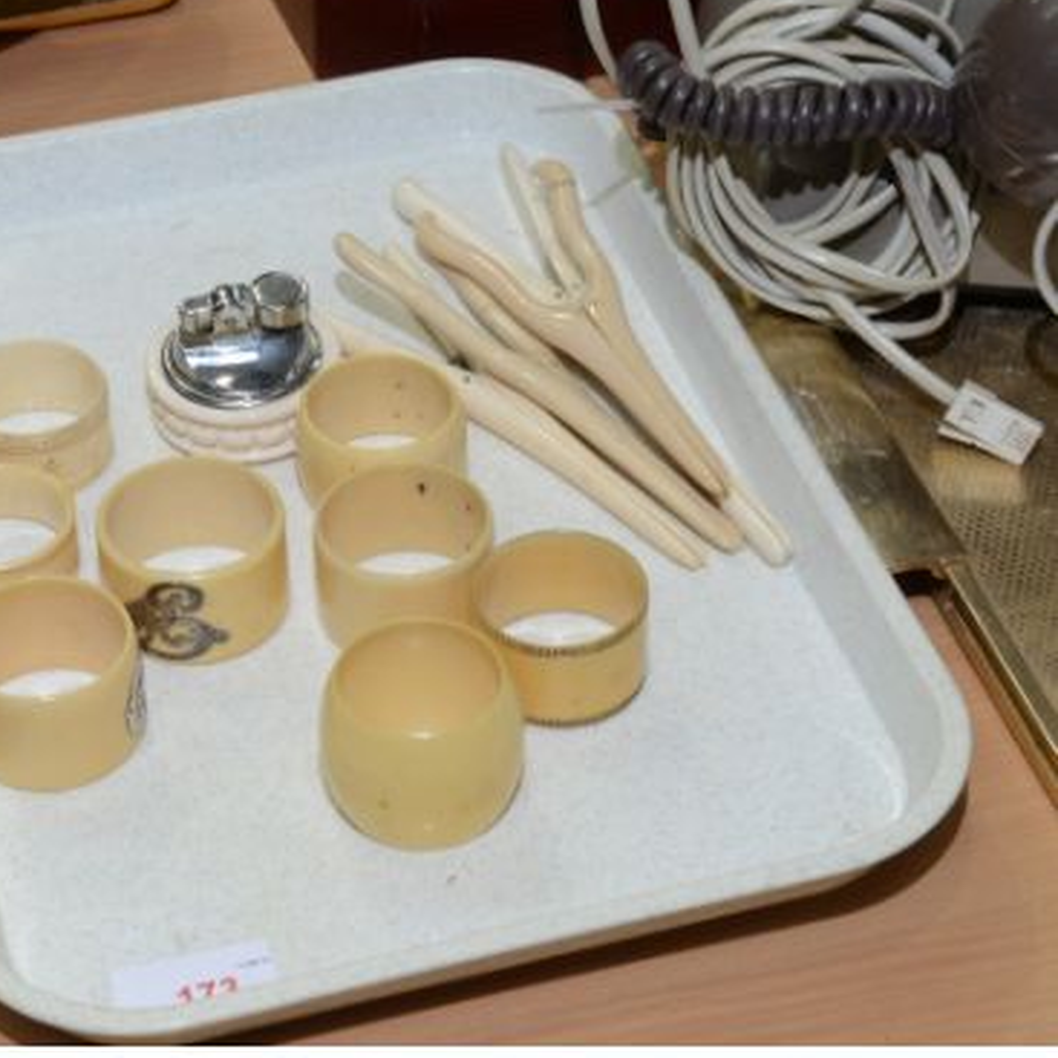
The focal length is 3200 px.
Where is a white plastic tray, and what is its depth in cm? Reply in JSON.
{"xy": [229, 745], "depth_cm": 84.6}
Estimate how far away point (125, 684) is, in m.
0.823
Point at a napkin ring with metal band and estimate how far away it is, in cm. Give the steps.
Position in the image: (47, 716)
Edge pixels: (33, 578), (61, 788)
Size in the image = sqrt((61 - 33)**2 + (788 - 578)**2) = 212 px
Physical size ~ 5.5 cm
Depth = focal length * physical size / size in the image = 3200 * 5.5 / 212 = 83.0 cm
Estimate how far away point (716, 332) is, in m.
0.930
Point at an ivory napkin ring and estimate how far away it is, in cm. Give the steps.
Position in the image: (422, 733)
Edge pixels: (416, 621), (428, 846)
Size in the image = sqrt((428 - 416)**2 + (846 - 621)**2) = 225 px
Physical size ~ 5.7 cm
Depth = focal length * physical size / size in the image = 3200 * 5.7 / 225 = 81.1 cm
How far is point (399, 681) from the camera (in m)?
0.832
